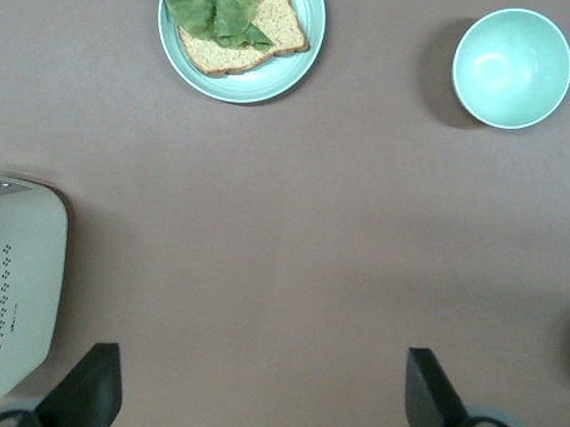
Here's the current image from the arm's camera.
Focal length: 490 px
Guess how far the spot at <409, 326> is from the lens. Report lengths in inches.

25.2 inches

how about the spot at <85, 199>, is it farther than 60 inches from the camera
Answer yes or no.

No

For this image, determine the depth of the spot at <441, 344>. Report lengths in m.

0.642 meters

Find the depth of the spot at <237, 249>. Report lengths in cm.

63.3 centimeters

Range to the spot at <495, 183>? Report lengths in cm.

61.0 centimeters

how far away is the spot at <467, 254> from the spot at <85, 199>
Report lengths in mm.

499 millimeters

